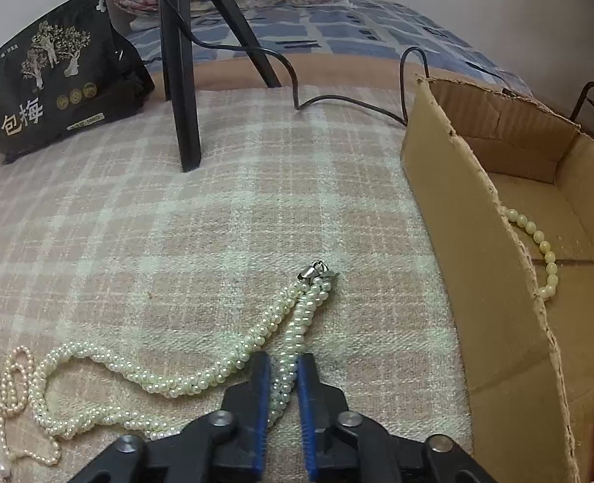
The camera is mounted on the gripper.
camera-to-surface at <292, 268> distance (m): 0.140
estimated 3D distance, the surface at <274, 457> to the surface at <292, 268> (m): 0.084
depth to the surface at <449, 356> (m): 0.113
camera-to-surface at <157, 434> distance (m): 0.093
